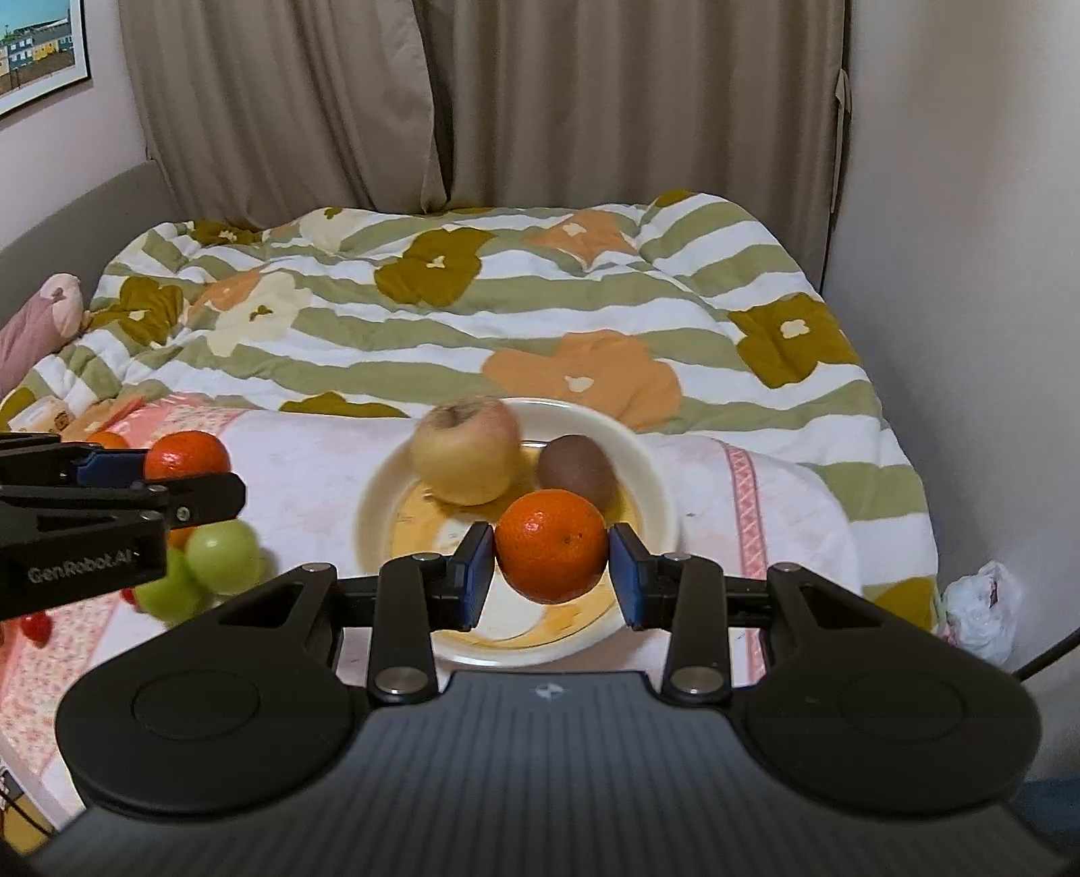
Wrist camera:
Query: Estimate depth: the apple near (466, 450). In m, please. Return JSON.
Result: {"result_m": 0.300}
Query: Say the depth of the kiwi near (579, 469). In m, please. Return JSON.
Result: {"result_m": 0.313}
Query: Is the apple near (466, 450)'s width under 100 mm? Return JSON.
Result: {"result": true}
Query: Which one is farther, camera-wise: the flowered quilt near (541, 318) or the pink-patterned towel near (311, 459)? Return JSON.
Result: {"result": "flowered quilt"}
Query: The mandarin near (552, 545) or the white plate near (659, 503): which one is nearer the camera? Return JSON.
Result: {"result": "mandarin"}
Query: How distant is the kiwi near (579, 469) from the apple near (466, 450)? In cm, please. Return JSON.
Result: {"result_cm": 7.1}
